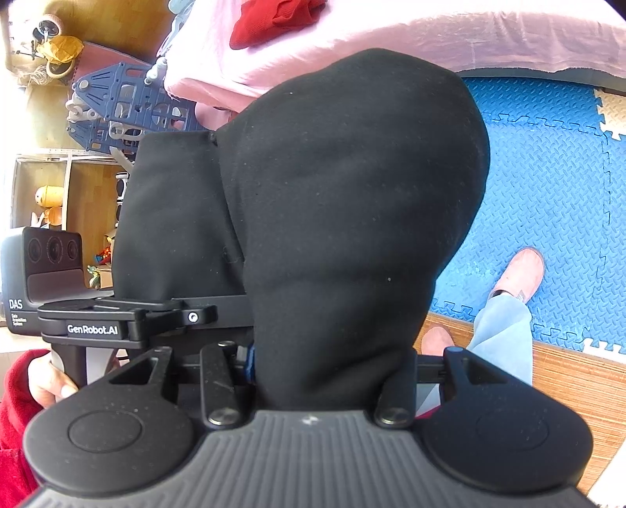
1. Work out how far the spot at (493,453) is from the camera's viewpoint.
39 mm
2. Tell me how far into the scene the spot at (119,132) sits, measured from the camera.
1133 mm
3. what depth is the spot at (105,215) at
1913 mm
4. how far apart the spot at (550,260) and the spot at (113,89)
1485 mm
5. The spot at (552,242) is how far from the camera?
480 mm
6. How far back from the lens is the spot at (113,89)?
762 mm
